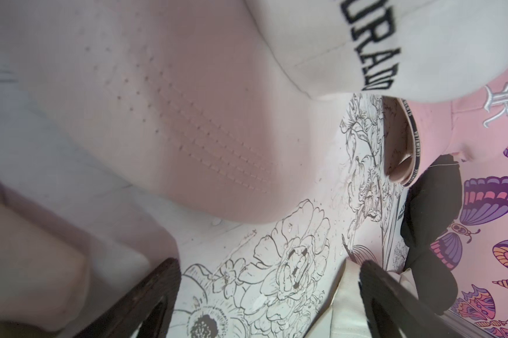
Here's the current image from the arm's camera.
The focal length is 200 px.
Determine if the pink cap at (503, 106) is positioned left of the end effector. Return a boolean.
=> false
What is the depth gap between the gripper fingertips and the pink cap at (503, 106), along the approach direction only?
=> 15 cm
